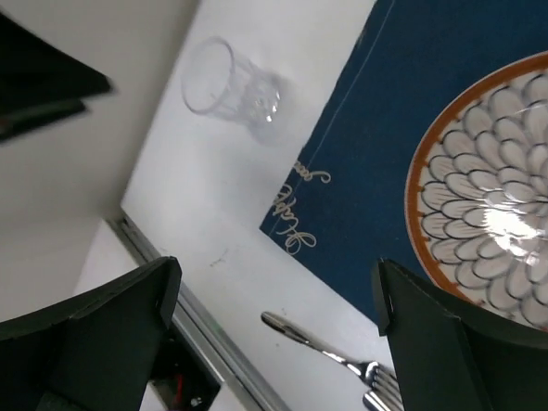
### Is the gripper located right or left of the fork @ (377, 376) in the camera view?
left

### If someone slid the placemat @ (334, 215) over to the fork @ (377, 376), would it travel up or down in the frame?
down

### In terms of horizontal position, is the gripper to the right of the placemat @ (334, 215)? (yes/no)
No.

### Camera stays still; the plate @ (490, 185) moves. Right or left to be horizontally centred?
left

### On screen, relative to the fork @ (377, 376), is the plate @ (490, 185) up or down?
up

